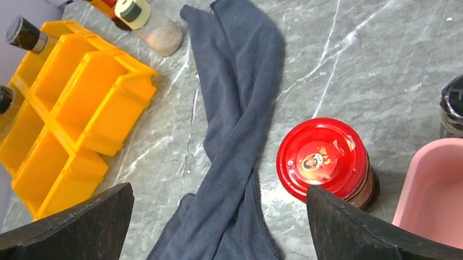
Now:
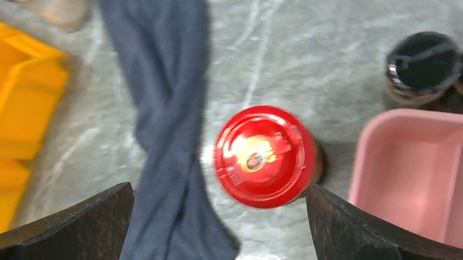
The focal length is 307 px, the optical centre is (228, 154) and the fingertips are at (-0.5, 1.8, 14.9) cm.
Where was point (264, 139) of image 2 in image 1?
[322, 144]
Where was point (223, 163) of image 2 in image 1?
[284, 162]
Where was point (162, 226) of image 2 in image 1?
[215, 226]
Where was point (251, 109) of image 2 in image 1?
[314, 120]
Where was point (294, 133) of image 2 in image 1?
[349, 142]
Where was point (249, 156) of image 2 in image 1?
[307, 158]
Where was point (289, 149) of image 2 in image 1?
[342, 155]
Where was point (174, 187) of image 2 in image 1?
[232, 193]
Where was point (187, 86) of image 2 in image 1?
[256, 107]
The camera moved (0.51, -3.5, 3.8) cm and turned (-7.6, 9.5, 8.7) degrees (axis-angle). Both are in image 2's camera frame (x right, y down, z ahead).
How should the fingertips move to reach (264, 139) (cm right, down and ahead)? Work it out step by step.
Same point in image 1: (322, 144)
Lens distortion: small
Corrected for the turn = (322, 144) rotated by (7.6, -9.5, -8.7) degrees = (264, 94)
Parallax in y = 94 - 139 = -45 px
Pixels from centre = 94 - 154 = -60 px
Depth = (focal length * move down - pixels from centre * move ahead) / parallax = (307 * (-3.5) - (-60) * 3.8) / (-45) = (-1074.5 - (-228)) / (-45) = -846.5 / (-45) = 18.8 cm
Right of the camera = (x - centre x) * depth / focal length = (264 - 228) * 18.8 / 307 = 2.2 cm
Down from the camera = (y - centre y) * depth / focal length = (139 - 154) * 18.8 / 307 = -0.9 cm
From the fingertips = (right, down, depth) - fingertips = (2.2, -0.9, 18.8) - (-0.5, 1.8, 14.9) = (2.7, -2.7, 3.9) cm
Would closing now pinch that exact spot? no
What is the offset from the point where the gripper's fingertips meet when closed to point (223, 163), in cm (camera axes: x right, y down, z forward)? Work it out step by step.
Same point in image 1: (284, 162)
Lens distortion: small
Corrected for the turn = (284, 162) rotated by (7.6, -9.5, -8.7) degrees = (230, 117)
Parallax in y = 117 - 163 = -46 px
Pixels from centre = 117 - 154 = -37 px
Depth = (focal length * move down - pixels from centre * move ahead) / parallax = (307 * (-3.5) - (-37) * 3.8) / (-46) = (-1074.5 - (-140.6)) / (-46) = -933.9 / (-46) = 20.3 cm
Right of the camera = (x - centre x) * depth / focal length = (223 - 228) * 20.3 / 307 = -0.3 cm
Down from the camera = (y - centre y) * depth / focal length = (163 - 154) * 20.3 / 307 = 0.6 cm
From the fingertips = (right, down, depth) - fingertips = (-0.3, 0.6, 20.3) - (-0.5, 1.8, 14.9) = (0.2, -1.2, 5.4) cm
Would closing now pinch that exact spot? no
